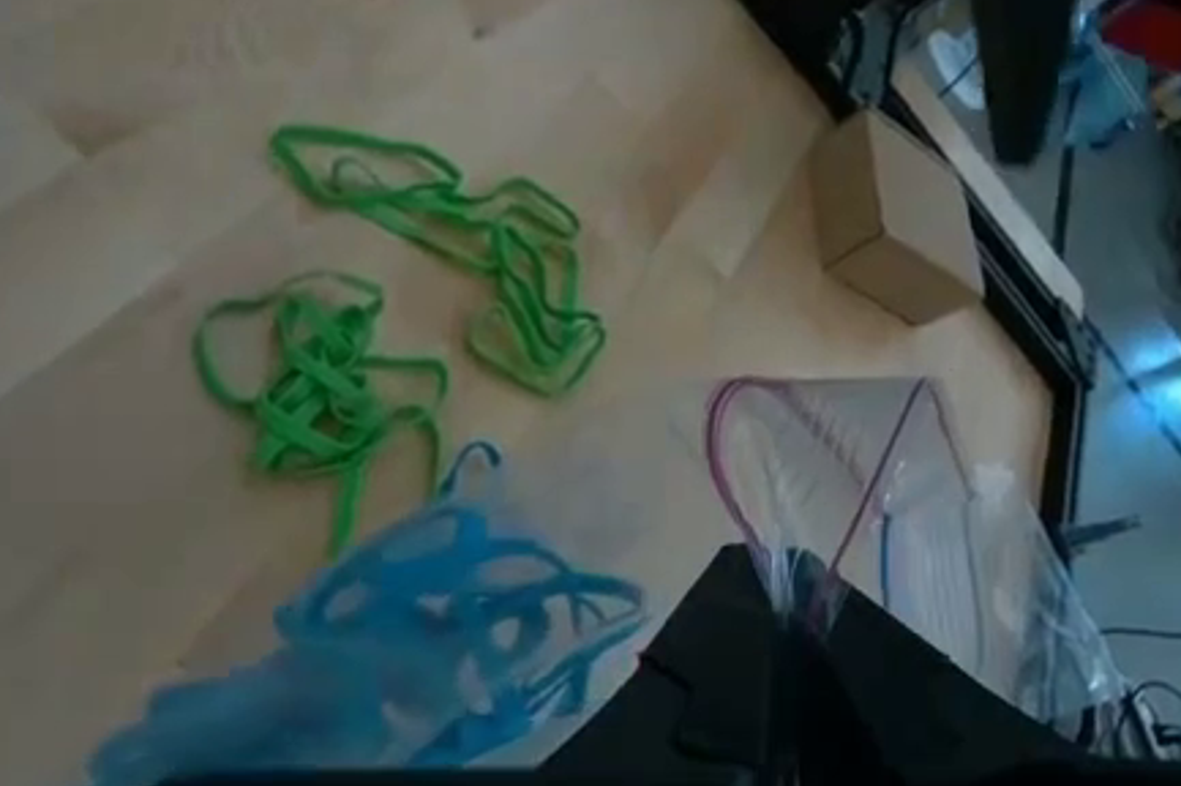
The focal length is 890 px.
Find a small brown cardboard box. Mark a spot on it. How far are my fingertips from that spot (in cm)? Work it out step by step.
Where the fingertips would meet: at (760, 580), depth ≈ 10.9 cm
Small brown cardboard box: at (898, 249), depth ≈ 54.2 cm
Ahead = object depth − fingertip depth = 54.2 − 10.9 = 43.3 cm
Right of the fingertips ≈ 12.7 cm
Down from the fingertips ≈ -12.8 cm
Distance = √(ahead² + right² + down²) = √(43.3² + 12.7² + (-12.8)²) = 46.9 cm
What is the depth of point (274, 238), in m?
0.324
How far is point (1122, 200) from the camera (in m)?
3.669
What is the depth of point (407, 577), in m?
0.311
